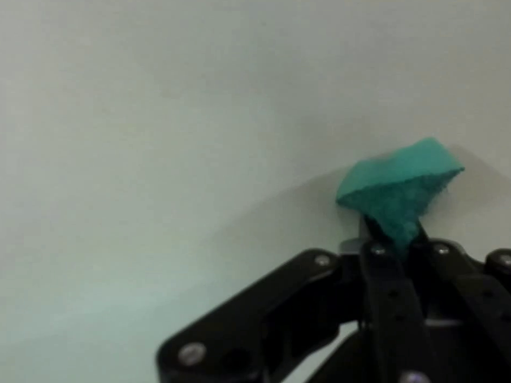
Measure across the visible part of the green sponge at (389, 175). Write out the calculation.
Real size ≈ 3.2 cm
Edge pixels: (368, 159), (429, 205)
Size in the image = √((429 − 368)² + (205 − 159)²) = 76 px
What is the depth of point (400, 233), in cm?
15.1
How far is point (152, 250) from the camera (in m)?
0.166
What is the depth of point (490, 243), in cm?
18.7
